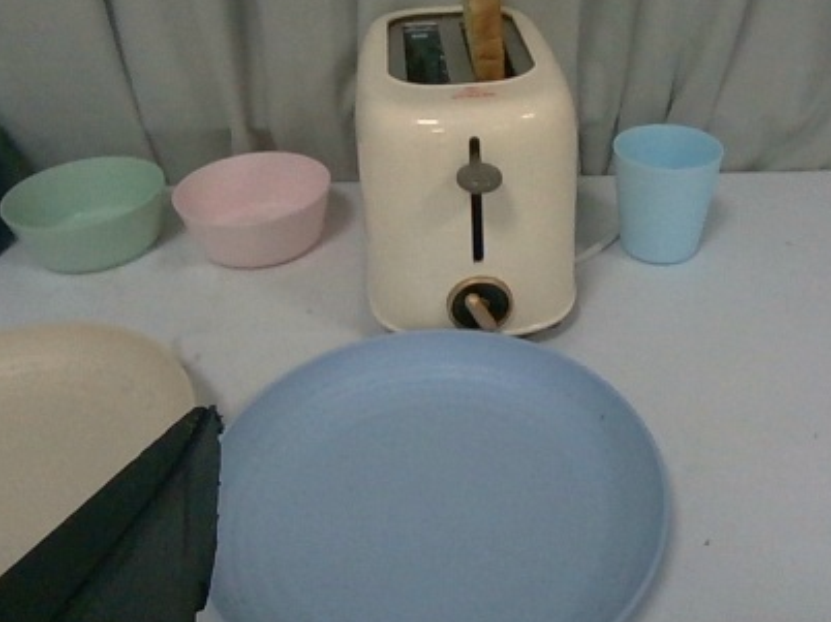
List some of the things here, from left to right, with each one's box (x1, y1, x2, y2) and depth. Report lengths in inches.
1. green bowl: [0, 157, 165, 273]; 26.0 in
2. pink bowl: [172, 151, 331, 269]; 26.1 in
3. cream toaster: [356, 6, 577, 335]; 17.1 in
4. blue cup: [614, 124, 724, 265]; 21.8 in

